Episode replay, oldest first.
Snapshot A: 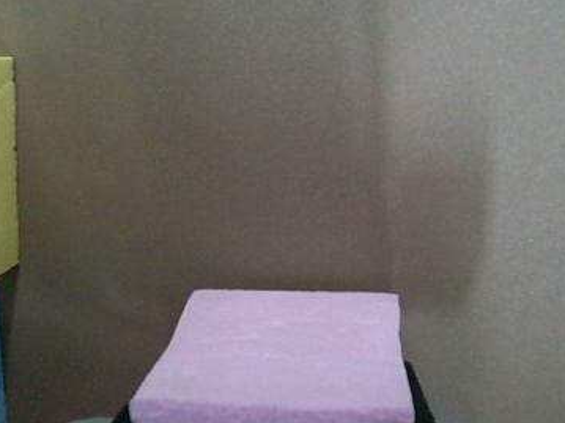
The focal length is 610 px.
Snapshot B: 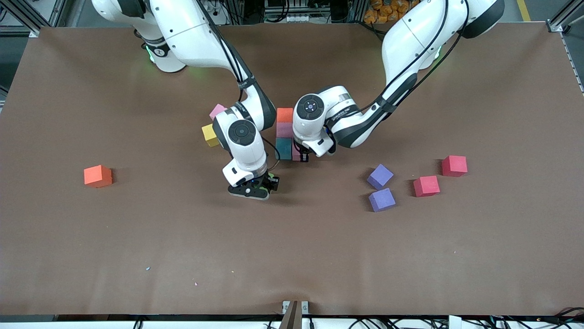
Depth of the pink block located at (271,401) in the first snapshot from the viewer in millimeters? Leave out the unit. 122
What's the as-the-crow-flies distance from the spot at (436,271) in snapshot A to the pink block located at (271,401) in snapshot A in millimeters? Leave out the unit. 75
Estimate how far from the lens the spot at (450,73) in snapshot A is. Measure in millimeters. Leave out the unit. 163
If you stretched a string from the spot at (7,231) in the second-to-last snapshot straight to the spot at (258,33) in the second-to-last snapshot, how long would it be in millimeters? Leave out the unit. 96
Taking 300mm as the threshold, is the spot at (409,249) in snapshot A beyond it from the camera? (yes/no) no
